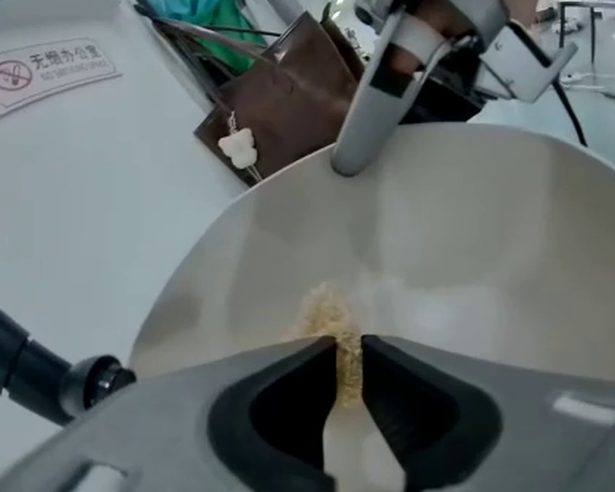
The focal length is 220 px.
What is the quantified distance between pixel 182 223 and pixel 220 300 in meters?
0.225

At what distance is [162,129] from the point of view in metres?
0.360

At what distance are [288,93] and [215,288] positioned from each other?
1.206 ft

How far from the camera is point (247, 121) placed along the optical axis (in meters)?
0.421

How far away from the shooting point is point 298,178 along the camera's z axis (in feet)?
0.538

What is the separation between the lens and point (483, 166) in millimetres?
106

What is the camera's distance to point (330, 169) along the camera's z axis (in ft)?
0.517

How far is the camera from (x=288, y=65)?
329 mm

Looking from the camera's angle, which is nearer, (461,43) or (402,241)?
(461,43)

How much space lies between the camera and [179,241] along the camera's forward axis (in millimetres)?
320

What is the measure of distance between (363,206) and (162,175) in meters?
0.340

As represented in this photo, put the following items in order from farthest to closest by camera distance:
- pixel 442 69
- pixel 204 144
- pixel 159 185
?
pixel 204 144, pixel 159 185, pixel 442 69

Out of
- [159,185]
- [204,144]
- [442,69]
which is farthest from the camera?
[204,144]

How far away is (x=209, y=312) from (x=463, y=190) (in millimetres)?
201

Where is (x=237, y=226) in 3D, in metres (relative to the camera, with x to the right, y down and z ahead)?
(-0.055, -0.014, 0.172)

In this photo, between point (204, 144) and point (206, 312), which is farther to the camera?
point (204, 144)

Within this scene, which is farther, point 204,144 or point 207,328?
point 204,144

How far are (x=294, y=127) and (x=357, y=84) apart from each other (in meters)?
0.144

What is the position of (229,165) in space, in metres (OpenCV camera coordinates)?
(-0.179, -0.178, 0.480)

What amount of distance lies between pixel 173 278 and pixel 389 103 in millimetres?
183

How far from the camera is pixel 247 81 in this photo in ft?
1.254

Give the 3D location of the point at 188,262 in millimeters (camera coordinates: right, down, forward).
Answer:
(-88, 13, 160)

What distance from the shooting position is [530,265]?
3.91 inches
